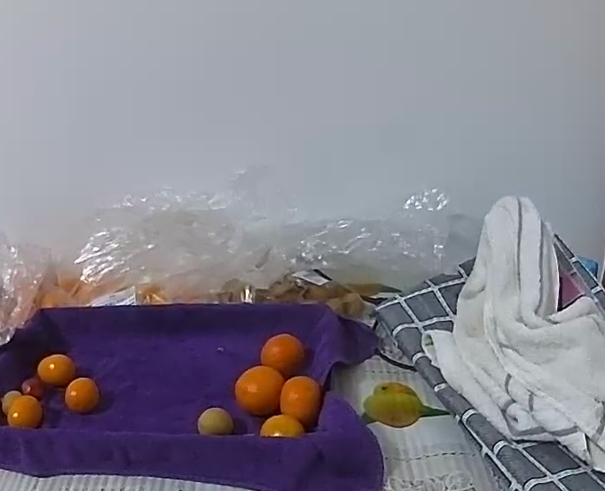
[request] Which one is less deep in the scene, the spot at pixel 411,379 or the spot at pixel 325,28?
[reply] spot at pixel 411,379
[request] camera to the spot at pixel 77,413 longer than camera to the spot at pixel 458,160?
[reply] no
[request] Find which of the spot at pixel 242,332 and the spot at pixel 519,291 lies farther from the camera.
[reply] spot at pixel 242,332
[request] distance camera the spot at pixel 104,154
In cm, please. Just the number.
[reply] 63.7
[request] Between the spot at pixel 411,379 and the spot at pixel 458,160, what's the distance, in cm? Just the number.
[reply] 28.6
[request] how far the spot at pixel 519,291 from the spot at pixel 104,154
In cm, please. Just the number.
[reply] 49.0
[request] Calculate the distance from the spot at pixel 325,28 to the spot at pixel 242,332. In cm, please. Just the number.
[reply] 35.1
